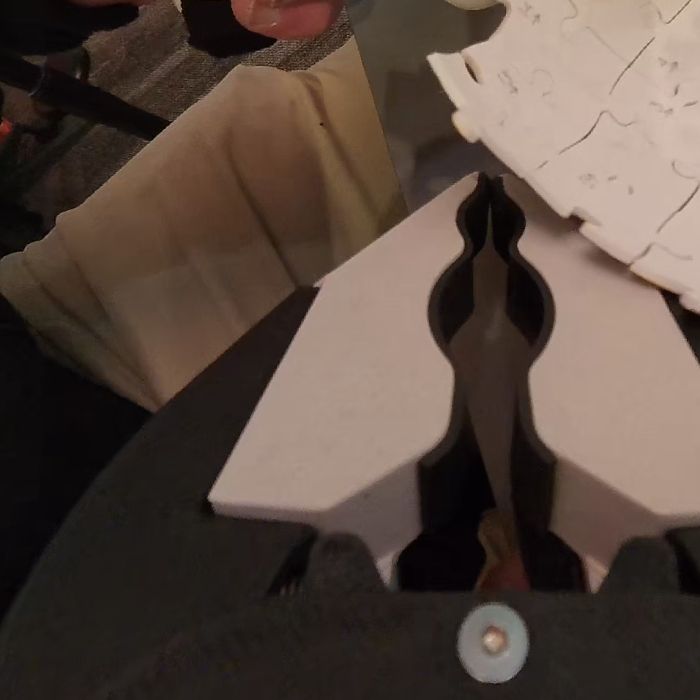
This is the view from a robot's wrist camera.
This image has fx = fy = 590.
What's the camera's distance to the spot at (587, 318)? Answer in a sentence.

It's about 8.4 centimetres away.

quick check: the spot at (151, 498) or the spot at (33, 558) closer to cam? Tell me briefly.

The spot at (151, 498).

Straight-line distance, the spot at (151, 498) to the spot at (33, 558)? Tell me briefly.

About 13.0 centimetres, straight-line.

